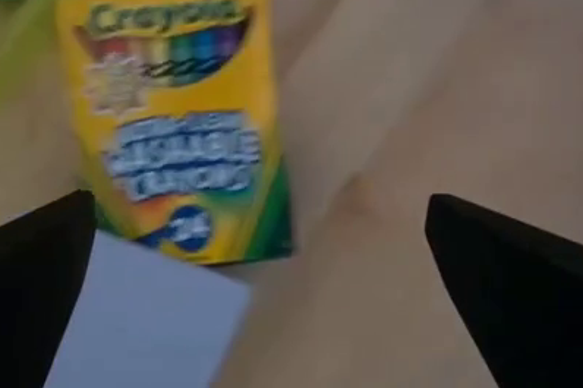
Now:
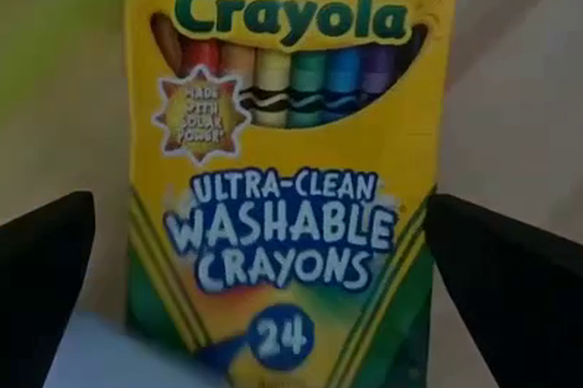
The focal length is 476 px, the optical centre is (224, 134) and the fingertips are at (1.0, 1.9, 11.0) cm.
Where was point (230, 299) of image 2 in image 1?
[152, 205]
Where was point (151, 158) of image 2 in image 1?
[87, 117]
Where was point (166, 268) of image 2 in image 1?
[106, 189]
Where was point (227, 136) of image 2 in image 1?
[136, 97]
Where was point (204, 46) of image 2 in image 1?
[110, 42]
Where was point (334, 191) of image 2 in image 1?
[213, 125]
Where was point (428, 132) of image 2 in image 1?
[267, 76]
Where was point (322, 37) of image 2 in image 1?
[185, 24]
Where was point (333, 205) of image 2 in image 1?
[214, 135]
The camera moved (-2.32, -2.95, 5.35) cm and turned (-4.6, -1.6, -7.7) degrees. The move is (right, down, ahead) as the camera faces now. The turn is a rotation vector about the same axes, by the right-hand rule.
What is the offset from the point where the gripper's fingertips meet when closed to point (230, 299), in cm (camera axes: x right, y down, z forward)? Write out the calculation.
In image 1: (152, 205)
Lens distortion: small
With the camera's turn undone = (152, 205) rotated by (4.6, 1.6, 7.7) degrees = (160, 157)
Disparity in y = 157 − 299 = -142 px
Pixels from centre = 157 − 134 = 23 px
Depth = (focal length × move down − pixels from centre × move ahead) / disparity = (476 × (-2.95) − 23 × 5.35) / (-142) = (-1404.2 − 123.05) / (-142) = -1527.25 / (-142) = 10.8 cm
Right of the camera = (x − centre x) × depth / focal length = (230 − 224) × 10.8 / 476 = 0.1 cm
Down from the camera = (y − centre y) × depth / focal length = (299 − 134) × 10.8 / 476 = 3.7 cm
Offset = (right, down, depth) − fingertips = (0.1, 3.7, 10.8) − (1.0, 1.9, 11.0) = (-0.9, 1.8, -0.2) cm
Would closing now pinch that exact spot? maybe
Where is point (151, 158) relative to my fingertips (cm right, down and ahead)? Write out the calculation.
In image 1: (87, 117)
Lens distortion: small
With the camera's turn undone = (87, 117) rotated by (4.6, 1.6, 7.7) degrees = (106, 62)
Disparity in y = 62 − 158 = -96 px
Pixels from centre = 62 − 134 = -72 px
Depth = (focal length × move down − pixels from centre × move ahead) / disparity = (476 × (-2.95) − (-72) × 5.35) / (-96) = (-1404.2 − (-385.2)) / (-96) = -1019 / (-96) = 10.6 cm
Right of the camera = (x − centre x) × depth / focal length = (151 − 224) × 10.6 / 476 = -1.6 cm
Down from the camera = (y − centre y) × depth / focal length = (158 − 134) × 10.6 / 476 = 0.5 cm
Offset = (right, down, depth) − fingertips = (-1.6, 0.5, 10.6) − (1.0, 1.9, 11.0) = (-2.6, -1.4, -0.4) cm
Would closing now pinch that exact spot? maybe
